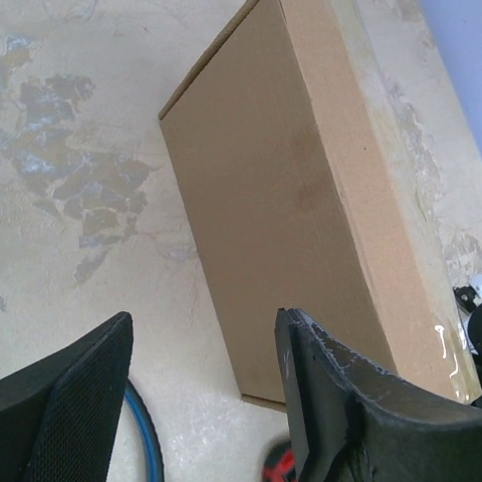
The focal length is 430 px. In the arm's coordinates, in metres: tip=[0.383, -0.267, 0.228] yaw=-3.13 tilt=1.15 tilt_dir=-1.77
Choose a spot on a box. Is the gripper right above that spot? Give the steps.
Box: pixel (314, 241)
Spot straight below the gripper: (101, 337)
Gap right in the picture ~ 0.090 m
Gap up in the picture ~ 0.052 m
Picture right, in the arm's axes = (cos(yaw), sin(yaw)) = (cos(-3.13), sin(-3.13)) = (-1.000, -0.012)
Picture up, in the arm's axes = (-sin(yaw), cos(yaw)) = (0.012, -1.000)
Move = gap right * picture right + gap up * picture up = 0.090 * (-1.000, -0.012) + 0.052 * (0.012, -1.000) = (-0.089, -0.053) m
Goal = tip + move = (0.383, -0.267) + (-0.089, -0.053) = (0.294, -0.320) m
Distance to move = sqrt((-0.089)**2 + (-0.053)**2) = 0.104 m
Lined up (within 0.02 m)? 0.104 >= 0.02, so no
